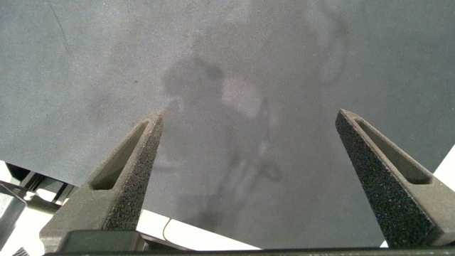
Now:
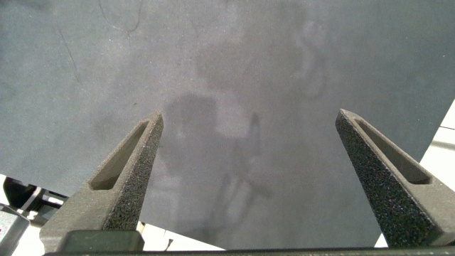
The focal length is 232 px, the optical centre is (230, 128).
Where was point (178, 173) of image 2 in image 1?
[183, 159]
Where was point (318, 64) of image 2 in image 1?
[347, 41]
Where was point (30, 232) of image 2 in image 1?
[28, 214]
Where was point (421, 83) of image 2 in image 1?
out of view
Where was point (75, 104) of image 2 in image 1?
[66, 80]
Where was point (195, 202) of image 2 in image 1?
[200, 190]
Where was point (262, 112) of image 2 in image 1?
[279, 95]
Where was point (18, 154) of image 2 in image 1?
[5, 135]
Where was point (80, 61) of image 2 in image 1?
[70, 29]
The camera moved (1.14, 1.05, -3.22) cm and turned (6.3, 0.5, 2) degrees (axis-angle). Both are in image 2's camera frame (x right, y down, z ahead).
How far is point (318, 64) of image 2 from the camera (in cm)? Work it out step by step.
In image 1: (347, 41)
Lens distortion: small
Without the rotation = (347, 41) rotated by (-6.3, -0.5, -2) degrees = (338, 66)
Disparity in x = 338 − 318 = 20 px
Pixels from centre = 338 − 230 = 108 px
Depth = (focal length × move right − pixels from centre × move ahead) / disparity = (232 × 1.14 − 108 × (-3.22)) / 20 = (264.48 − (-347.76)) / 20 = 612.24 / 20 = 30.6 cm
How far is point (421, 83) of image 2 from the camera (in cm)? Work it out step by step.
In image 1: out of view, so can't triangulate
Estimated depth ≈ 32.8 cm
